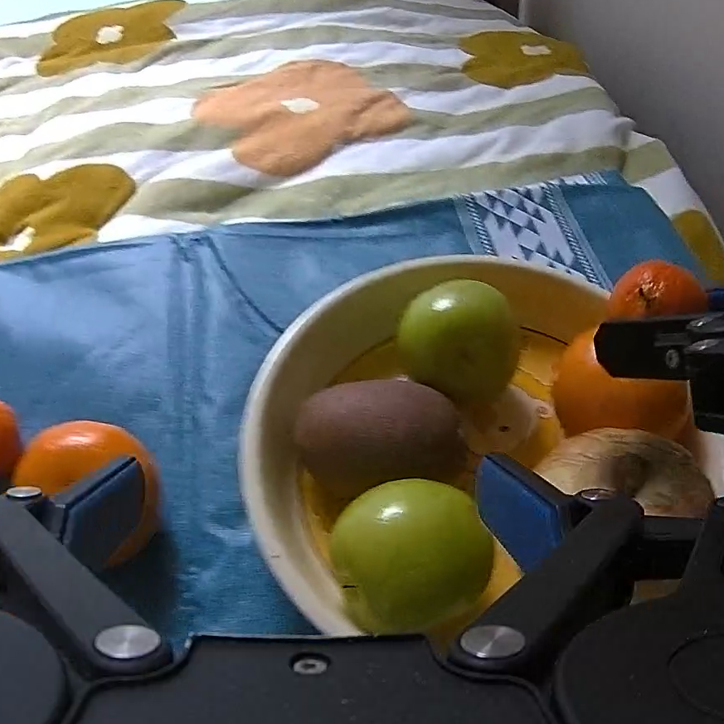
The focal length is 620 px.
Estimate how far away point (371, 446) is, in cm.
21.9
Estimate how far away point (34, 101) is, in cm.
88.5
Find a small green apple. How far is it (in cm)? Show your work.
Location: (459, 338)
Endpoints: (408, 305), (514, 371)
Size in pixels = sqrt((514 - 408)**2 + (371 - 305)**2) = 125 px
Actual size ~ 5.1 cm
Distance from the camera = focal length * actual size / size in pixels = 620 * 5.1 / 125 = 25.3 cm
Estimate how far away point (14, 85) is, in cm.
93.5
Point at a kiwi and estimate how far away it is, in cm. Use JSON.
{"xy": [379, 437], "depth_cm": 22.0}
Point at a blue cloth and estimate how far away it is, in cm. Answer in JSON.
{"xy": [55, 347], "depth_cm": 30.1}
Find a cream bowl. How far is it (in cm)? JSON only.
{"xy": [255, 429], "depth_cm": 22.7}
